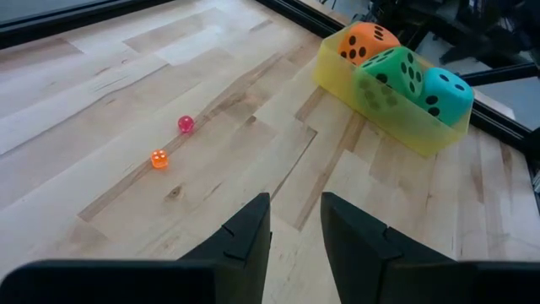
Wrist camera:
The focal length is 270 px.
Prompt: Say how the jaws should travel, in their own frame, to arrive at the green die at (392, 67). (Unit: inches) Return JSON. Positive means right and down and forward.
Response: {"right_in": 6, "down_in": -2, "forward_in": 13}

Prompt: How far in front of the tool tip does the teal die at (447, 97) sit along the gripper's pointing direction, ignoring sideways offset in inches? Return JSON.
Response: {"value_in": 13}

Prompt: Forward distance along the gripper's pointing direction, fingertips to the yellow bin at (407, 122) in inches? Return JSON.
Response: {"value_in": 12}

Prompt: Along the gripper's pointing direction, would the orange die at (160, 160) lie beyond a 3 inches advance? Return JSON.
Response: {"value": true}

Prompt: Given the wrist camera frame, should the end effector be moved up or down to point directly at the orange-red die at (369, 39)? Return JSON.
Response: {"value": "up"}

